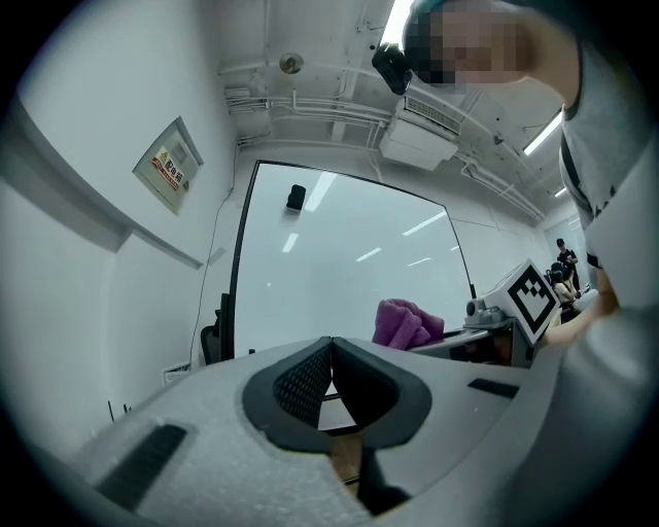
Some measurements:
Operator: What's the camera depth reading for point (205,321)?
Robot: 1092 mm.
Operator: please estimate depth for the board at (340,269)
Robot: 539 mm.
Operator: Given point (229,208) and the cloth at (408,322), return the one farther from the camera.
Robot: Point (229,208).
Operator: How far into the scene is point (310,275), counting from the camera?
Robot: 500 mm.
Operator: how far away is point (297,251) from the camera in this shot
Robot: 513 mm.
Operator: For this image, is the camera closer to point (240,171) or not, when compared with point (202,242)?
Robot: No.
